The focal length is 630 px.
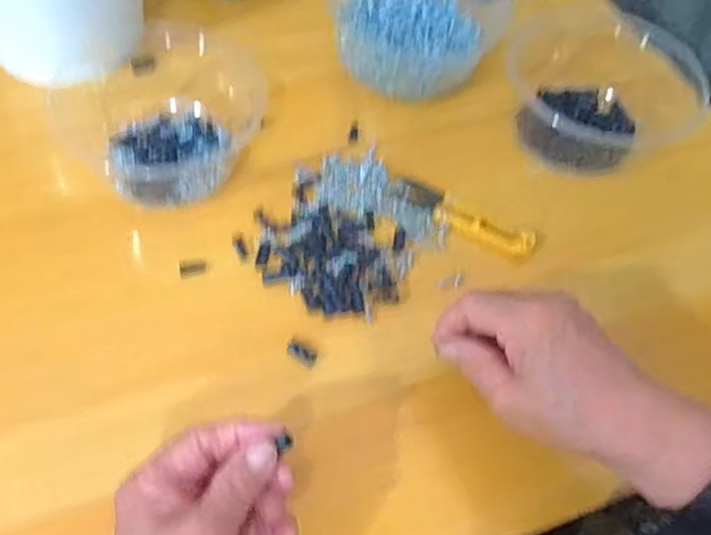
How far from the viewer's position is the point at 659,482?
0.289m

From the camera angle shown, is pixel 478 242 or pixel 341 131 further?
pixel 341 131

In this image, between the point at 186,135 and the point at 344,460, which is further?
the point at 186,135

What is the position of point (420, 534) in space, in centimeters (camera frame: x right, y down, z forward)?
(3.3, 14.3, 32.9)

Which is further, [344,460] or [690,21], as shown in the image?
[690,21]

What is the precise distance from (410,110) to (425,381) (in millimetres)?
250

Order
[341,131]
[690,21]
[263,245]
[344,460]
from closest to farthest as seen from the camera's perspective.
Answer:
[344,460], [263,245], [341,131], [690,21]

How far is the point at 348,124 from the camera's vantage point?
50.2 cm

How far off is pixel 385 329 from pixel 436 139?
0.195m

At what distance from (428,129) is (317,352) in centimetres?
23.0

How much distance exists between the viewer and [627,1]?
0.989m

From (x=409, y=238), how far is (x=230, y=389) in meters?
0.163

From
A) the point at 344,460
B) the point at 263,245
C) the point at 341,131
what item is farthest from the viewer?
the point at 341,131

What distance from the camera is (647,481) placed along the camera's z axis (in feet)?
0.955

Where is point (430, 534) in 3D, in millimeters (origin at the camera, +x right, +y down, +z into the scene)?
(39, 143, 329)

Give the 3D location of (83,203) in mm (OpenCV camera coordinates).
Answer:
(-191, -43, 431)

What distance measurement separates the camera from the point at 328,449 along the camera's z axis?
0.345 m

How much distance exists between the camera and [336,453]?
0.344 metres

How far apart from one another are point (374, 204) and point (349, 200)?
0.059ft

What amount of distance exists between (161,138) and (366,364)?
0.228 meters

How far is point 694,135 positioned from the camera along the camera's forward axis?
0.527 m

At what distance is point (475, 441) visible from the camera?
0.343 meters

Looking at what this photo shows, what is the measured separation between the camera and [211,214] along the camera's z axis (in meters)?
0.427
